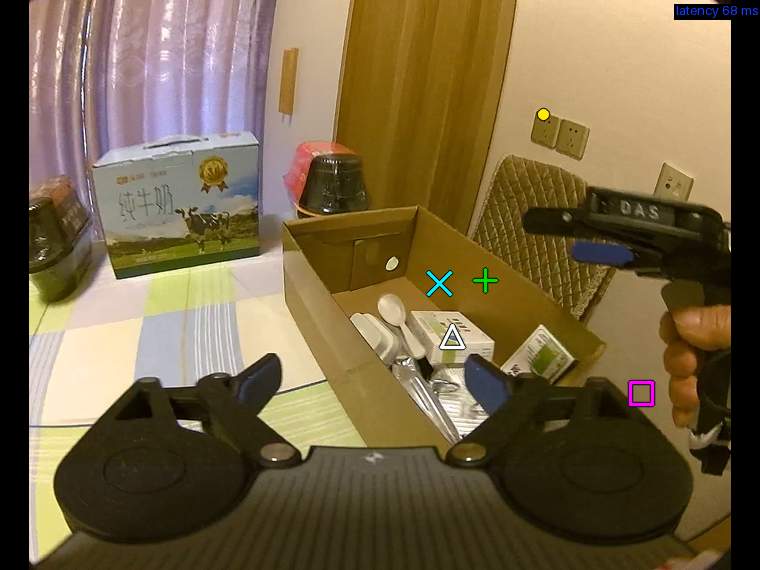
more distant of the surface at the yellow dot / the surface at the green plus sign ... the surface at the yellow dot
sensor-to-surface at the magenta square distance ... 23.5 inches
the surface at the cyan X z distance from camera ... 19.3 inches
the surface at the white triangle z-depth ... 14.1 inches
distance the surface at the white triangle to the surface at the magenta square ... 27.2 inches
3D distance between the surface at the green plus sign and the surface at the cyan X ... 3.7 inches
